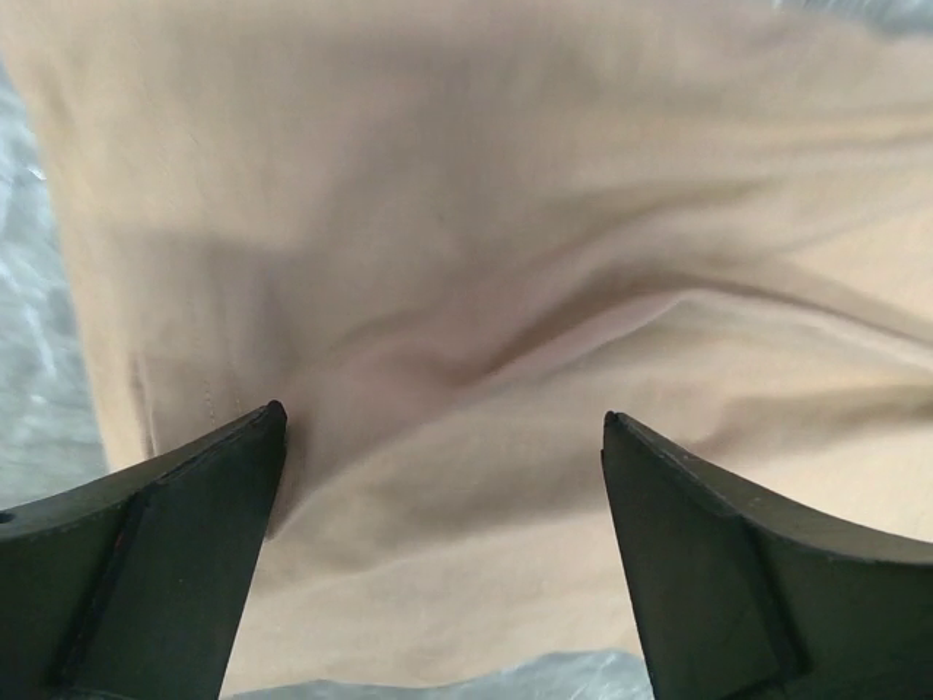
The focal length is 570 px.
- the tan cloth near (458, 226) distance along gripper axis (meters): 0.04
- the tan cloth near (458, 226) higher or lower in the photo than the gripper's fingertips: higher
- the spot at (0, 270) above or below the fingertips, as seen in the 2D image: above
